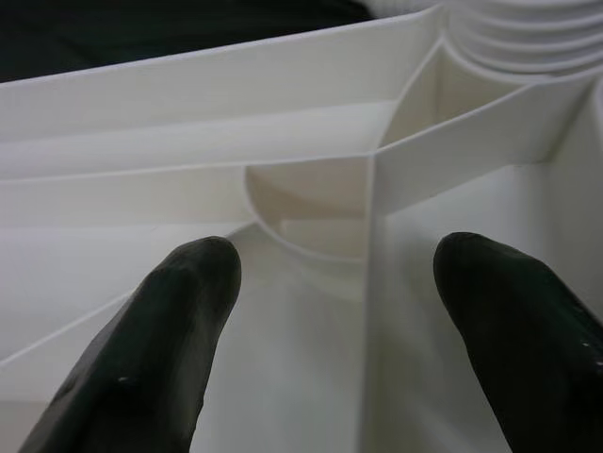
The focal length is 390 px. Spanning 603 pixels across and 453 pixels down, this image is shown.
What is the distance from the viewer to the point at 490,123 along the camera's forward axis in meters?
0.10

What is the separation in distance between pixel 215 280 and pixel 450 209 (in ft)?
0.27

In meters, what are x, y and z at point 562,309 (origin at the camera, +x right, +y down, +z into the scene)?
(0.041, 0.013, 0.061)

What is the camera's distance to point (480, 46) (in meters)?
0.10

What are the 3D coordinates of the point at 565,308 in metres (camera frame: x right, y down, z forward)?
(0.042, 0.013, 0.061)

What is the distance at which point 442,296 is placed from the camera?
0.319ft

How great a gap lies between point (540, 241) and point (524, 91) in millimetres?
44

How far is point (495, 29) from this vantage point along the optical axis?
9.1 centimetres

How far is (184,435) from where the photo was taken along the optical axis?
6.3 centimetres

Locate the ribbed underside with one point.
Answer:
[311,189]

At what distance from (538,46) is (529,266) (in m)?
0.05

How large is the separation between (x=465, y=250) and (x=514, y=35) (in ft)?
0.17

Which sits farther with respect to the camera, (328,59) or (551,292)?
(328,59)

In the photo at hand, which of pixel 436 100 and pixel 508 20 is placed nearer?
pixel 508 20

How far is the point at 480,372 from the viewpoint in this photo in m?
0.08

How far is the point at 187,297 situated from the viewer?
68 millimetres

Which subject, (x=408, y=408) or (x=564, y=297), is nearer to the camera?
(x=564, y=297)

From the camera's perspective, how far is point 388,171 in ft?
0.38
